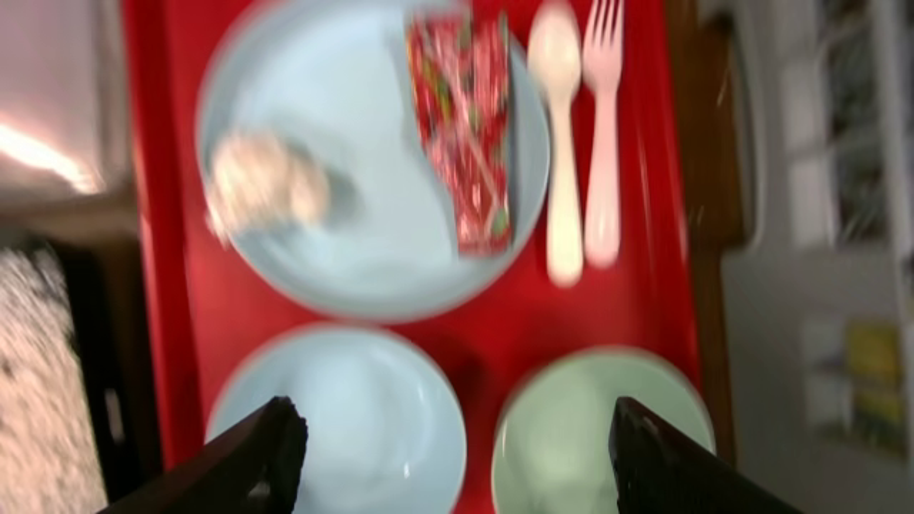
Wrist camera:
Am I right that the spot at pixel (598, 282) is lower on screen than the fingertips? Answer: no
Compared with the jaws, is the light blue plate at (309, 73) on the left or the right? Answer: left
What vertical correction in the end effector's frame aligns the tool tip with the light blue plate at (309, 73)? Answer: up 2.0 inches
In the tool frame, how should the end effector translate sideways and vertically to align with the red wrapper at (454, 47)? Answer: left 0.1 inches, up 2.5 inches
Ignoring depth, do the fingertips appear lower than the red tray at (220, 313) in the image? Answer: yes
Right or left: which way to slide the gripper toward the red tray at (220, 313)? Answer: left
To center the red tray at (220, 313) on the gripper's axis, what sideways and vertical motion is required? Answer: left 5.1 inches, down 2.6 inches
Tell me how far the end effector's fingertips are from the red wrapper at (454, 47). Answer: about 8.6 inches
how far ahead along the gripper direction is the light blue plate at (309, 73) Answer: about 8.2 inches
